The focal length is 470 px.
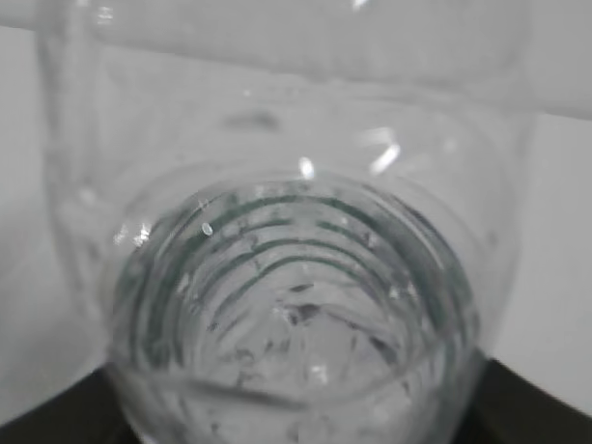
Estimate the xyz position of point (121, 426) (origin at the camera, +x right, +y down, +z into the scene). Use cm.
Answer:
(-2.3, 2.7, 6.5)

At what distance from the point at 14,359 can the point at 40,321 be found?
2.6 centimetres

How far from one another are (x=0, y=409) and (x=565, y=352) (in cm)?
29.8

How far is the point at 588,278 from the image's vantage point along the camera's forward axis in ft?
1.01

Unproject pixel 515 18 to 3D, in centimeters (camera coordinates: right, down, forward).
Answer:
(19.7, -18.3, 42.1)

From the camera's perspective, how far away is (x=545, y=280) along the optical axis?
12.06 inches

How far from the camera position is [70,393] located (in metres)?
0.07

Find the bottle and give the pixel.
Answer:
(290, 282)

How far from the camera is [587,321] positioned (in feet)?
0.92

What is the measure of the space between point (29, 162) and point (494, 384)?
43.0cm

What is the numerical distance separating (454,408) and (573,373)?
0.717 ft

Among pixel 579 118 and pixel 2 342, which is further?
pixel 579 118

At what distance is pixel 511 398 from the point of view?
0.240 feet

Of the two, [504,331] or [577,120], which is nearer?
[504,331]

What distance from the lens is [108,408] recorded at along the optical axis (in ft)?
0.23

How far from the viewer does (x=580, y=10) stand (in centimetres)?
40.7

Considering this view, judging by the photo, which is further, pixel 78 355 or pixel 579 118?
pixel 579 118

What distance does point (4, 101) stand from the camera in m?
0.49
